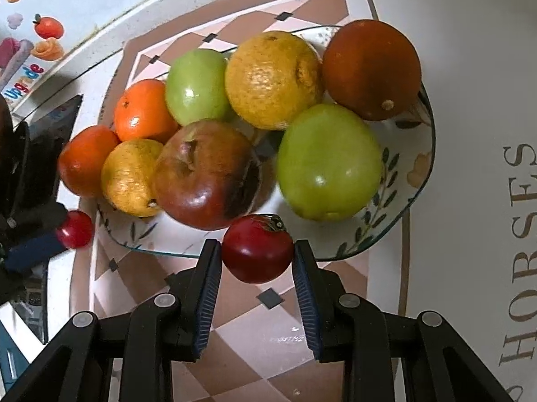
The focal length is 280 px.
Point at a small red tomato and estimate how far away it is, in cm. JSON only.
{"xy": [258, 249], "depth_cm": 10.9}
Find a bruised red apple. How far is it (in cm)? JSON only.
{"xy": [208, 181], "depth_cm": 13.9}
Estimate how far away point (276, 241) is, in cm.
11.2
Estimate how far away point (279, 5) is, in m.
0.238
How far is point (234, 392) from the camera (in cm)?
15.5
